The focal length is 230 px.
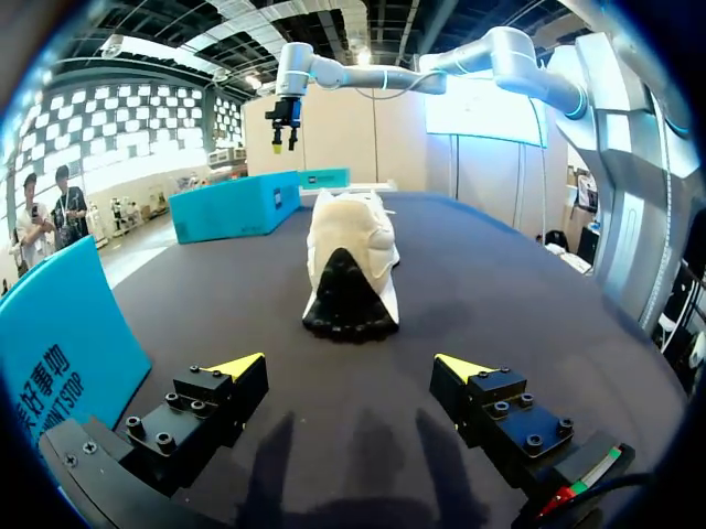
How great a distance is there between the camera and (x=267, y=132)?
2248 mm

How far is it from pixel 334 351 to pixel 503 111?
6.710 feet

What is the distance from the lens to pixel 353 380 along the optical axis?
16.3 centimetres

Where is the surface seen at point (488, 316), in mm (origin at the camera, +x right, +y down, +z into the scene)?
(148, 51, 218)

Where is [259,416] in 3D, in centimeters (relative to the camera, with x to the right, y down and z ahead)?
(-6.4, 10.3, 13.2)

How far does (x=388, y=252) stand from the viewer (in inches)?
8.05

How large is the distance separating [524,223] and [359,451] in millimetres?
2887

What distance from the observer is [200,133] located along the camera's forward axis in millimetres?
5263

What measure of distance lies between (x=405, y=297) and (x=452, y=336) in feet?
0.267

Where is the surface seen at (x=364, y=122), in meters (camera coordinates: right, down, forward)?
(0.138, -1.471, 1.998)

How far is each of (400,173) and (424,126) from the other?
21.91 inches

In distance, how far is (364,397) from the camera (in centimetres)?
14.9

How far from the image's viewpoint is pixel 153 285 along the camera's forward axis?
12.33 inches

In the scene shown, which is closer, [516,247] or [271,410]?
[271,410]

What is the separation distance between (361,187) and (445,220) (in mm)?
1351

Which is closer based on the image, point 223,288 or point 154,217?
point 223,288

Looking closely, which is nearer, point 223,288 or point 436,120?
point 223,288

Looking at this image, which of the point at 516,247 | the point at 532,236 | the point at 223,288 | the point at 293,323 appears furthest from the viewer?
the point at 532,236

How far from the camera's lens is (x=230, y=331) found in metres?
0.218

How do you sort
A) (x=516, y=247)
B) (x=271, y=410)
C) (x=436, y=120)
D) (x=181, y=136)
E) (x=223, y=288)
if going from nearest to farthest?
(x=271, y=410)
(x=223, y=288)
(x=516, y=247)
(x=436, y=120)
(x=181, y=136)

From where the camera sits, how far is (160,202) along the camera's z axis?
4.836 meters

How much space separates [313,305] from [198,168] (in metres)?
7.059

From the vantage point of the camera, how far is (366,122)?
199.1 centimetres
